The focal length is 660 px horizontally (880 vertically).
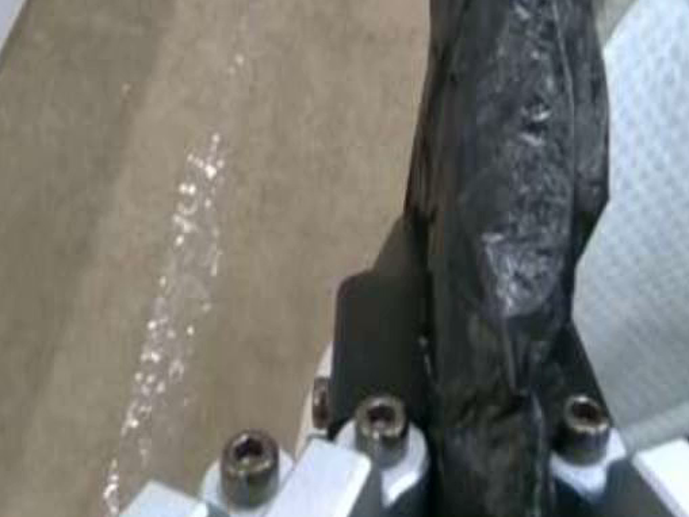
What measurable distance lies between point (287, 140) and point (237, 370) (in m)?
0.195

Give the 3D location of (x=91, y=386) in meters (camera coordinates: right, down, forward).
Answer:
(-0.207, 0.079, 0.554)

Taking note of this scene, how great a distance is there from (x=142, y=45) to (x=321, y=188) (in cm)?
22.8

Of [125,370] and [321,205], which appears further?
[321,205]

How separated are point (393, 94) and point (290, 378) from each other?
0.894 feet

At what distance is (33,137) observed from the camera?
647mm

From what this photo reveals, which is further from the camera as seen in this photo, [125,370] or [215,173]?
[215,173]

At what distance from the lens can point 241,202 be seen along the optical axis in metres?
0.640

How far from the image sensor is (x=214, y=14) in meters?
0.736

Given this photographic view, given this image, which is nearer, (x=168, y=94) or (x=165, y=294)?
(x=165, y=294)

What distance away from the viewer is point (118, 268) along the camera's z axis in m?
0.600

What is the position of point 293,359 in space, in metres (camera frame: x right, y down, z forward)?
(-0.044, 0.066, 0.580)

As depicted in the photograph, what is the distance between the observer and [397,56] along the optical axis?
0.738 m

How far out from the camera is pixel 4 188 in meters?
0.622

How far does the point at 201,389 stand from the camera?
0.562 metres

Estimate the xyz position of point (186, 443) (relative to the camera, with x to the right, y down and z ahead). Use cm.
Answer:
(-12.8, 11.2, 54.2)

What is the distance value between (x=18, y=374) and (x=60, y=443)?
0.060 meters

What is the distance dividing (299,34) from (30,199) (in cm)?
30.2

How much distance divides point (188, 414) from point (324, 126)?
26.3 cm

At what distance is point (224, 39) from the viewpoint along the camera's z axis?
721 mm

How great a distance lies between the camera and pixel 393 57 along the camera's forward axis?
0.737 m
